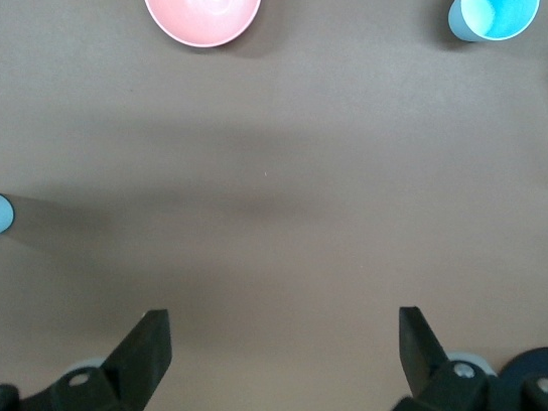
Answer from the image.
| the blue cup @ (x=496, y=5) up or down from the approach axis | up |
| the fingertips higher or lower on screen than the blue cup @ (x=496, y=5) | lower |
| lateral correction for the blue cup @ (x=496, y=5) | right |
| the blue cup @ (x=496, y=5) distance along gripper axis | 309 millimeters |
